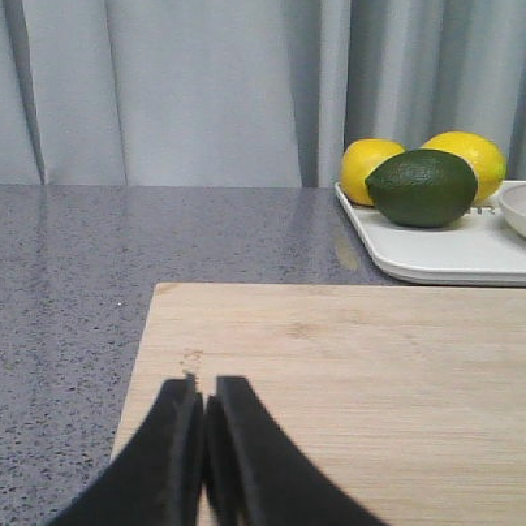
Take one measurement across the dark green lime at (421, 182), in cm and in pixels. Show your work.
True size ~ 6.5 cm
Edge pixels: (411, 151), (436, 226)
Size in pixels = sqrt((436 - 411)**2 + (226 - 151)**2) = 79 px
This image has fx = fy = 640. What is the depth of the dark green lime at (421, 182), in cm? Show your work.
Depth = focal length * true size / size in pixels = 640 * 6.5 / 79 = 52.7 cm
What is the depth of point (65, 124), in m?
0.67
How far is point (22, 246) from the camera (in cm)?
50.6
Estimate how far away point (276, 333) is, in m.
0.33
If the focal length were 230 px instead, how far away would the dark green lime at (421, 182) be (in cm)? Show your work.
Depth = focal length * true size / size in pixels = 230 * 6.5 / 79 = 18.9 cm
